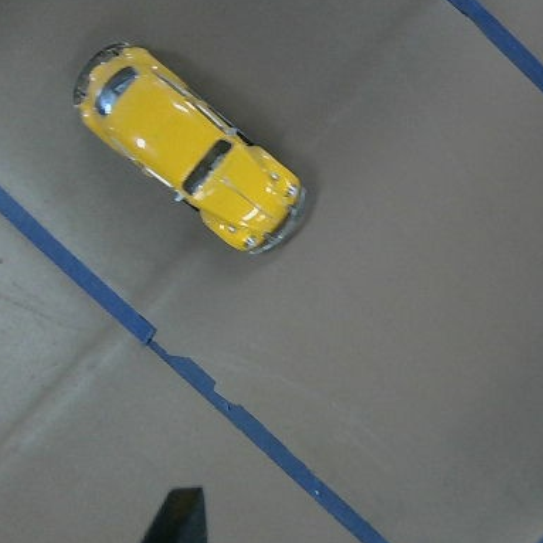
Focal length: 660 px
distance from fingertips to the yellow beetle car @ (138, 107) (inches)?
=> 8.8 inches
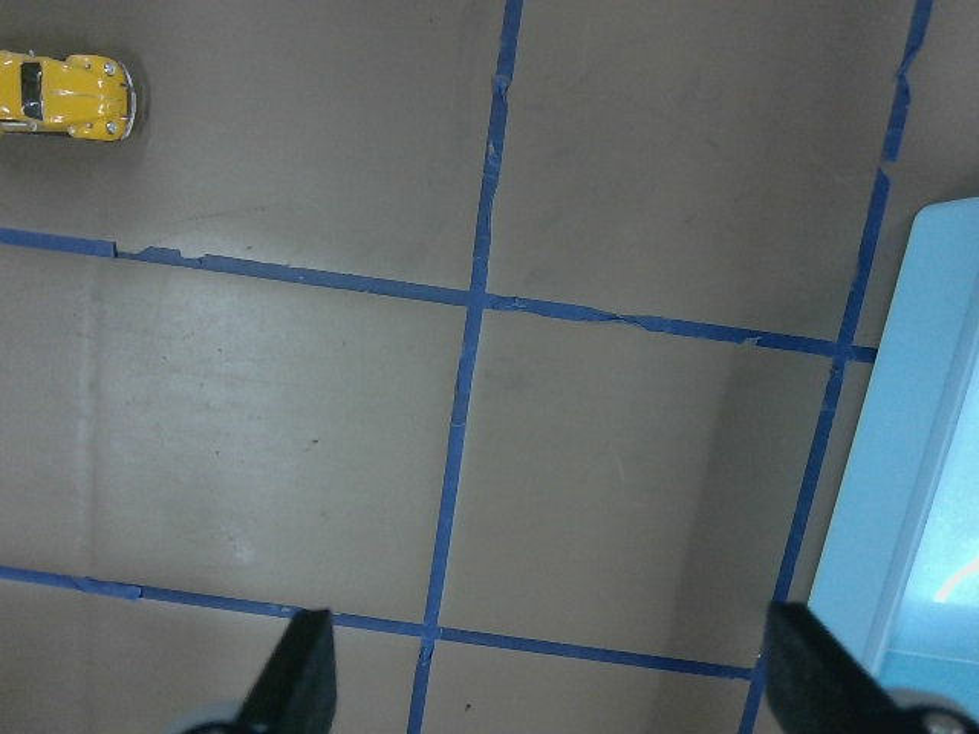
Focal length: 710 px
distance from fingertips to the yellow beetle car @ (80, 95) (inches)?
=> 16.3 inches
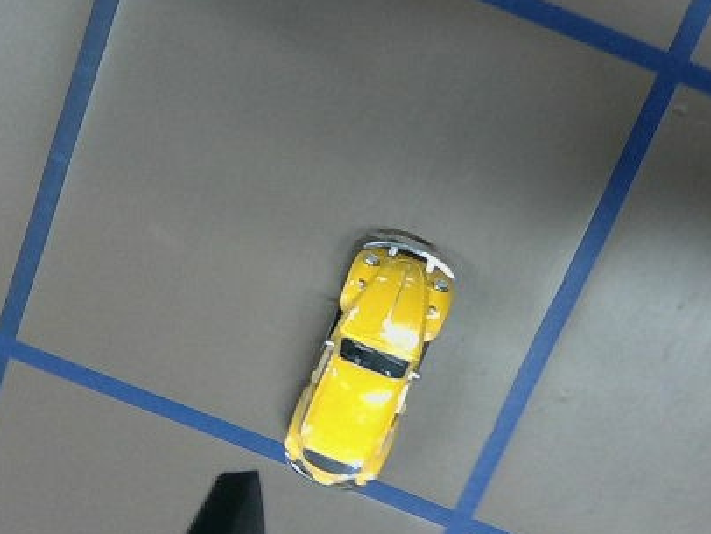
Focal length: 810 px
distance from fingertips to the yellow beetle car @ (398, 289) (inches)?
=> 7.8 inches
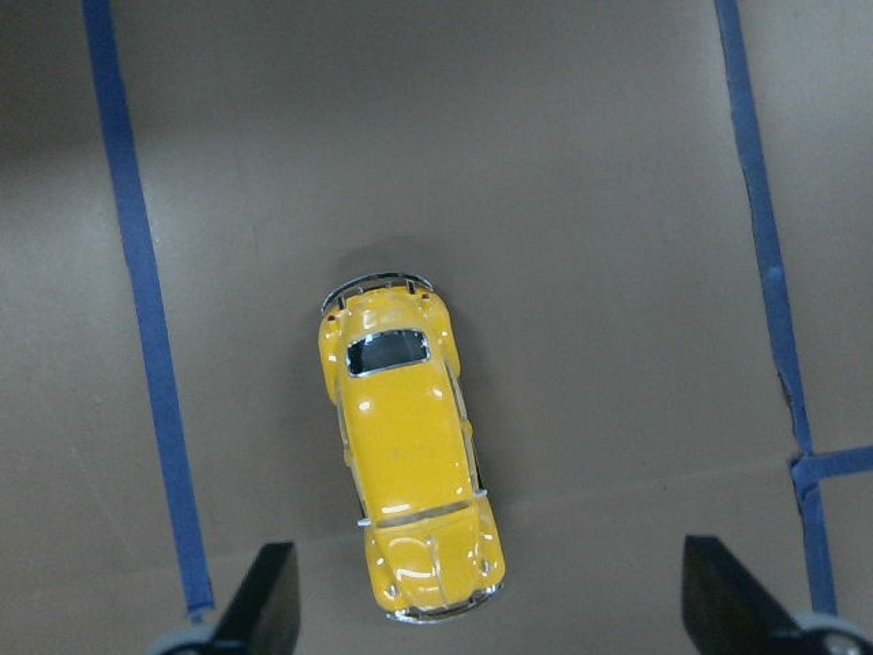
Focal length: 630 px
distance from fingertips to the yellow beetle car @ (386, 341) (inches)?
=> 3.1 inches
